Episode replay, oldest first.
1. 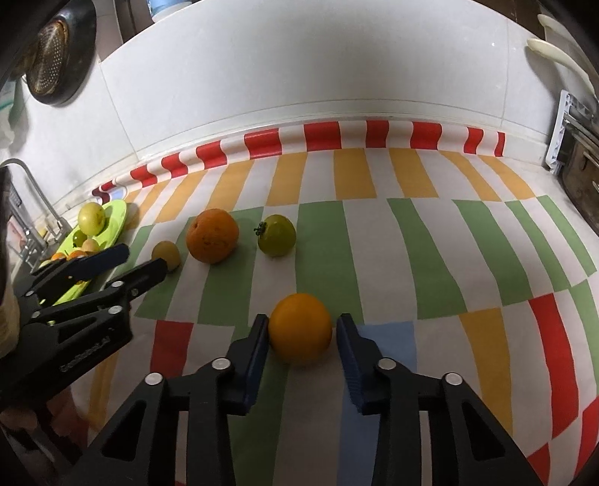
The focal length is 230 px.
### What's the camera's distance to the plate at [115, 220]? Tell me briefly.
The depth is 9.6 inches.

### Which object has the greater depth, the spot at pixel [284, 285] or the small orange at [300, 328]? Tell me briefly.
Looks like the spot at pixel [284, 285].

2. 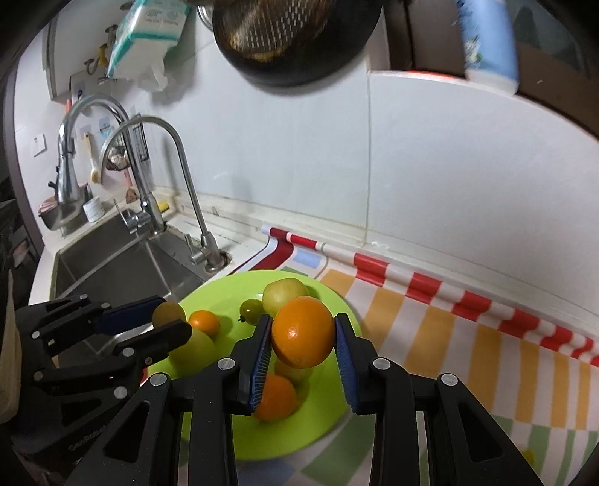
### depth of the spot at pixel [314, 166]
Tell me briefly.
It's about 11.0 inches away.

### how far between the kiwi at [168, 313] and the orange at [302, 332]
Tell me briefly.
Somewhere around 3.8 inches.

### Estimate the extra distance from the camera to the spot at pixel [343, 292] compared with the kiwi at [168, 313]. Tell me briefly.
Looks like 5.6 inches.

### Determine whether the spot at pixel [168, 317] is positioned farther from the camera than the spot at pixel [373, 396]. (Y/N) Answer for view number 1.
Y

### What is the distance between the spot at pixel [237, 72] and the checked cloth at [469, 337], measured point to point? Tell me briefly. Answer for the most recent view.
Looks like 17.9 inches.

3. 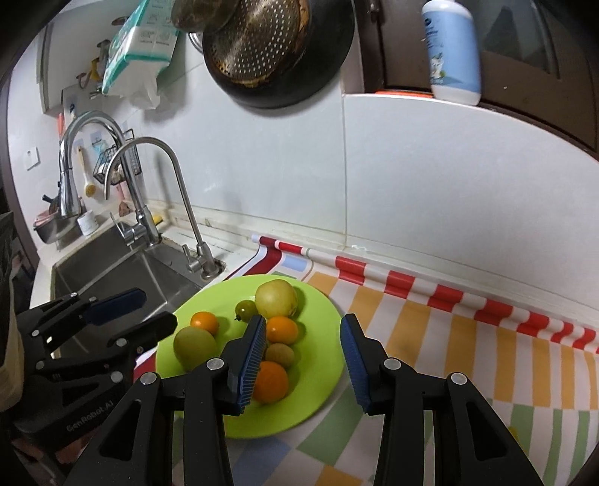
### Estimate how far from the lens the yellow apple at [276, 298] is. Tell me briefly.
It's 9.8 inches away.

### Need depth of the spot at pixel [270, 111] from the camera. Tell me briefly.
Around 11.0 inches.

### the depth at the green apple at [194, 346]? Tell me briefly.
Approximately 7.8 inches.

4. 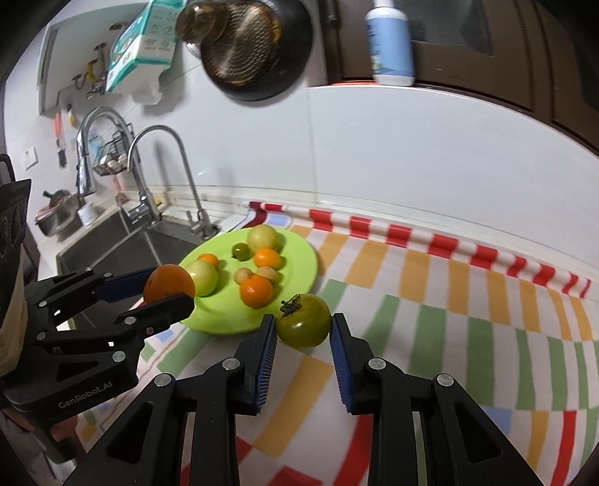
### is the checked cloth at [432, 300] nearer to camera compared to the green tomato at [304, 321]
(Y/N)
N

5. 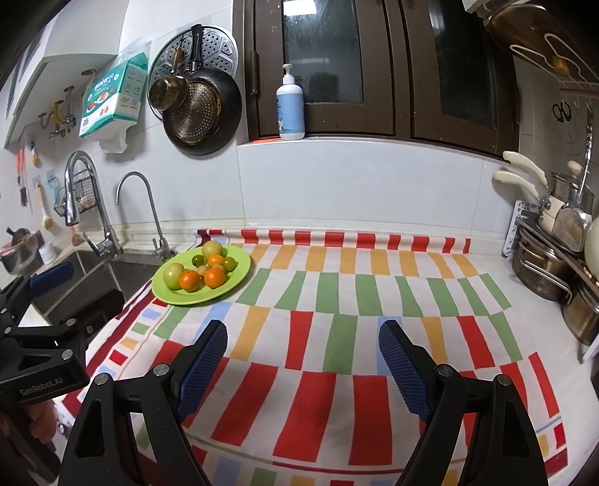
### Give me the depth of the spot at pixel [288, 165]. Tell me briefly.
I'd say 20.0 inches.

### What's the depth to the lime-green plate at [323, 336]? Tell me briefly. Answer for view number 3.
It's roughly 9.2 inches from the lens.

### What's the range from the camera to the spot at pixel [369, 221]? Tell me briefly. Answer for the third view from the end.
Close to 11.3 inches.

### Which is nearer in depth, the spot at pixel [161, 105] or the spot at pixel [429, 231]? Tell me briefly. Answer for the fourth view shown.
The spot at pixel [429, 231] is nearer the lens.

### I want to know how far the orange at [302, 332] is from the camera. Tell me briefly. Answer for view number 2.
Its depth is about 4.0 inches.

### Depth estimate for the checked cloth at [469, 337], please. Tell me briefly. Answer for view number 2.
7.5 inches.

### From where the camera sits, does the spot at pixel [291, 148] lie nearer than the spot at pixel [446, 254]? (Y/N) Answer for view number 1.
N

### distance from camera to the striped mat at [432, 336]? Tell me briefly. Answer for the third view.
About 8.8 inches from the camera.

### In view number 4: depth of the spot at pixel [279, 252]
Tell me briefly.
14.2 inches, roughly.

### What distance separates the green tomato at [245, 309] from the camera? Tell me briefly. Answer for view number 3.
10.3 inches from the camera.

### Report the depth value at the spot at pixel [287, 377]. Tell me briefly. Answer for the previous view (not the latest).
It's roughly 7.9 inches from the lens.

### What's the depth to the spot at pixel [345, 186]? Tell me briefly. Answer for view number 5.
19.9 inches, roughly.

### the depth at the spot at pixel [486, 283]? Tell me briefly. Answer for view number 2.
Estimated at 7.8 inches.

